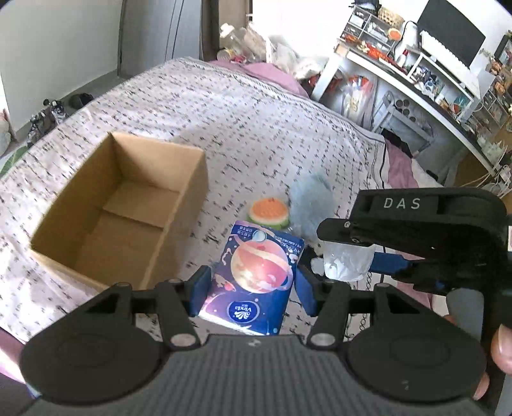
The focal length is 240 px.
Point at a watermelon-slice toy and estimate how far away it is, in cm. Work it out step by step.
Position in the image: (269, 210)
Opposite edges: (251, 207), (288, 217)
Span in pixels = sqrt((288 - 251)^2 + (217 - 207)^2) = 38 px
Physical span ≈ 5.7 cm
Distance = focal length * physical span / span in pixels = 240 * 5.7 / 38 = 36.0 cm
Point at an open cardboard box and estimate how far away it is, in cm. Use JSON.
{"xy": [118, 211], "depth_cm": 31.0}
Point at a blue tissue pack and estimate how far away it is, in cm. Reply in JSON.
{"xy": [256, 272], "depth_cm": 13.0}
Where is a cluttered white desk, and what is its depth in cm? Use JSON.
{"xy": [416, 74], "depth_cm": 67.9}
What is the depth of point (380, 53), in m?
0.722
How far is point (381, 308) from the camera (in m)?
0.071
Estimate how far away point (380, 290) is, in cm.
8.4
